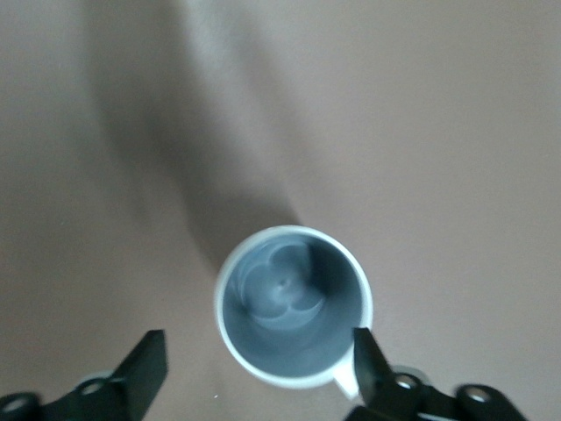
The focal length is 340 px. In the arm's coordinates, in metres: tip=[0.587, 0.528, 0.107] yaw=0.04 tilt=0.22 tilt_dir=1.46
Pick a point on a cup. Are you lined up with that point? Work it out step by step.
Cup: pixel (293, 296)
Going straight down, the gripper lands at: (263, 303)
Error right in the picture ≈ 0.022 m
Error up in the picture ≈ 0.005 m
Picture right, in the arm's axes = (cos(yaw), sin(yaw)) = (cos(0.04), sin(0.04)) = (0.999, 0.040)
Picture up, in the arm's axes = (-sin(yaw), cos(yaw)) = (-0.040, 0.999)
Move = error right × picture right + error up × picture up = 0.022 × (0.999, 0.040) + 0.005 × (-0.040, 0.999) = (0.022, 0.006) m
Target = tip + move = (0.587, 0.528) + (0.022, 0.006) = (0.609, 0.534) m
Distance to move = √(0.022² + 0.006²) = 0.023 m
Lined up (within 0.02 m)? 0.023 ≥ 0.02, so no
